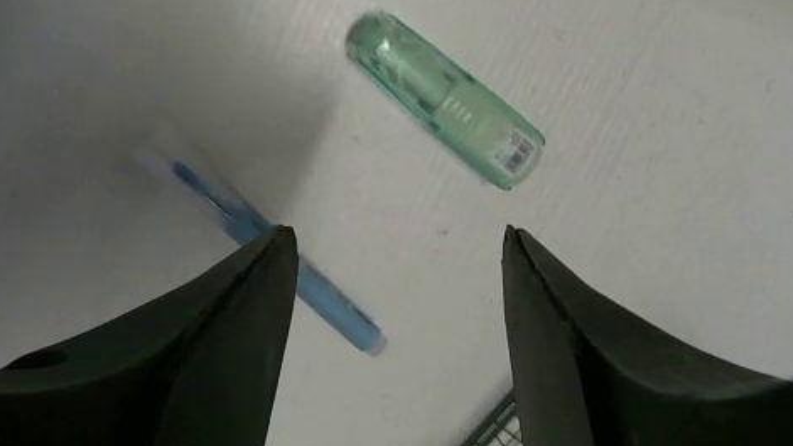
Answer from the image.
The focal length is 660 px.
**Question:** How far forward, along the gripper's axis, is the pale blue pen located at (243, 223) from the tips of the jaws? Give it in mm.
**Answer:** Counting only the direction the gripper points, the pale blue pen located at (243, 223) is ahead of the jaw tips by 47 millimeters.

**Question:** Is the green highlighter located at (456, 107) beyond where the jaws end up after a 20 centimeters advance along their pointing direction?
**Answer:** no

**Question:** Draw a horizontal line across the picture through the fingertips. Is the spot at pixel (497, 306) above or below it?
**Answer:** The spot at pixel (497, 306) appears below the fingertips in the picture.

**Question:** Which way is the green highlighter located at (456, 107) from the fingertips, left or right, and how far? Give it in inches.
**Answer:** For the fingers to line up with the green highlighter located at (456, 107), the hand should shift 0.7 inches to the right.

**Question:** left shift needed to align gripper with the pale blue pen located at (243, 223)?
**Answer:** yes

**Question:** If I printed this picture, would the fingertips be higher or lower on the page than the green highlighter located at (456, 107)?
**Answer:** The fingertips are lower in the picture.

